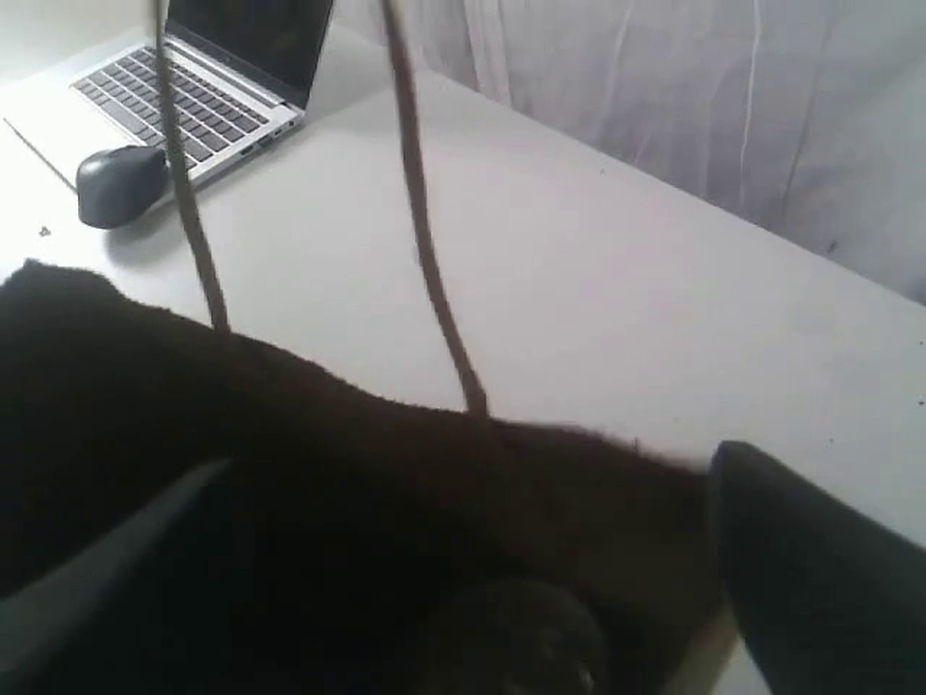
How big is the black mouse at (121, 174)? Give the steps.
Real size ≈ 6.8 cm
Edge pixels: (120, 148), (125, 223)
Size in pixels = √((125 - 120)² + (223 - 148)²) = 75 px
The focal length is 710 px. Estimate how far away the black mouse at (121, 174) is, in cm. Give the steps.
Depth = focal length · real size / size in pixels = 710 · 6.8 / 75 = 64.4 cm
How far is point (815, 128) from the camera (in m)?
0.53
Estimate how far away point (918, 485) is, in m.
0.40
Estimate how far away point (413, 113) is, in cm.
71.2
